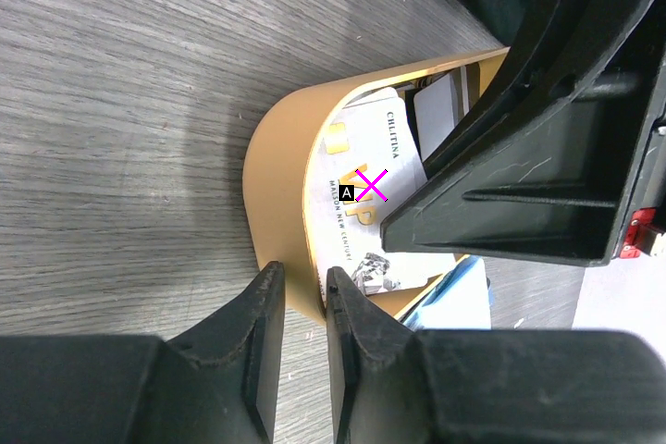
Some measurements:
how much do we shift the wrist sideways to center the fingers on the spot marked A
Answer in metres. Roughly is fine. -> 0.03 metres right.
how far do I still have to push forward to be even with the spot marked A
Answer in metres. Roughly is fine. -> Roughly 0.04 metres.
